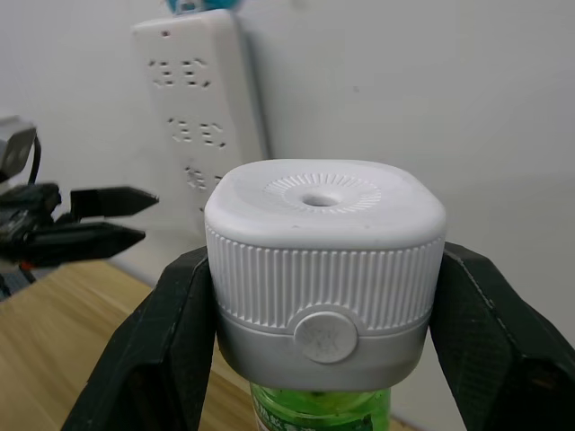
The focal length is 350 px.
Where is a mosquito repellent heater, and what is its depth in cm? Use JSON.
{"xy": [325, 260], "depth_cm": 6.7}
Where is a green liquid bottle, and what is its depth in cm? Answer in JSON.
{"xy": [316, 409], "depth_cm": 8.3}
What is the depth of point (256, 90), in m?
0.236
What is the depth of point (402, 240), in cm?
6.7
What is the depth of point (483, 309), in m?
0.066
